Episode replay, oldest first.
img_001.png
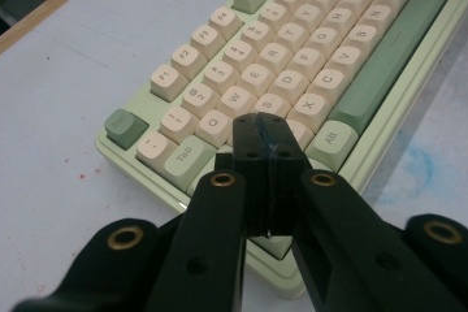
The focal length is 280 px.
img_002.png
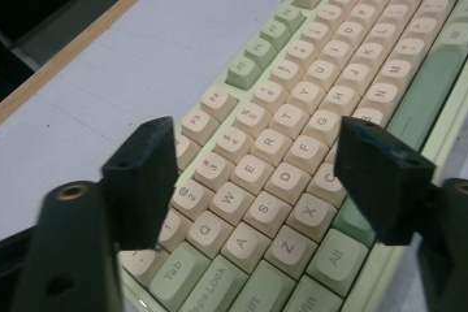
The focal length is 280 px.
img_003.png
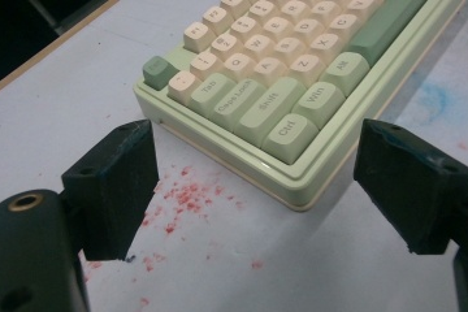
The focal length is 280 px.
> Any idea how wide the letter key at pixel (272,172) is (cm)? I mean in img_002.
1.6 centimetres
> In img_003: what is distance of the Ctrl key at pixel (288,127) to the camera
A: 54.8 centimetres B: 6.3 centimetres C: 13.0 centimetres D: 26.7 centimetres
C
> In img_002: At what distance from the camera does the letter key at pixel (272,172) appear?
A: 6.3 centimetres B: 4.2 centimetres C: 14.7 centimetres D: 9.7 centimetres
C
